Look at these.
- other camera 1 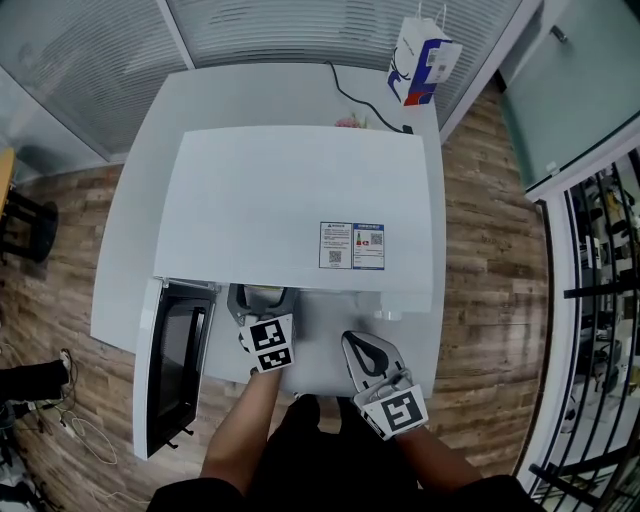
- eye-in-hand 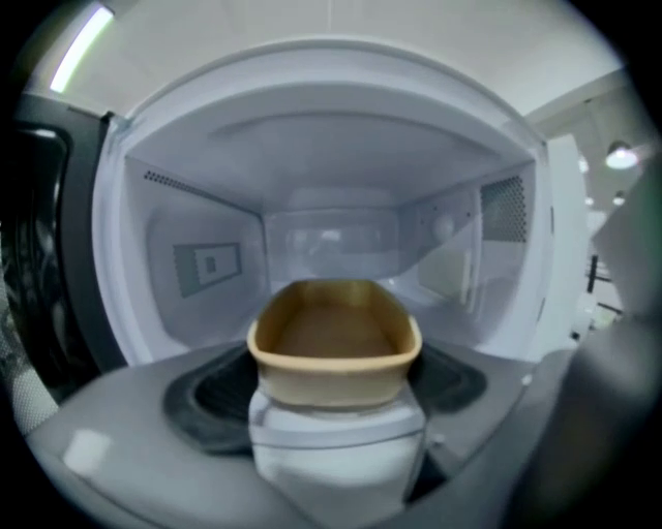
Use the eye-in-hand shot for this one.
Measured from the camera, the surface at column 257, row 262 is 0.301 meters away.
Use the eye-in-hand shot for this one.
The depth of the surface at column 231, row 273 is 0.222 meters.
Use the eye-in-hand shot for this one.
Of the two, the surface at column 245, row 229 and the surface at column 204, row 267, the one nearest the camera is the surface at column 204, row 267.
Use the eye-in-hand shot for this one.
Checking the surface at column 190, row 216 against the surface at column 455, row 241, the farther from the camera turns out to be the surface at column 455, row 241.
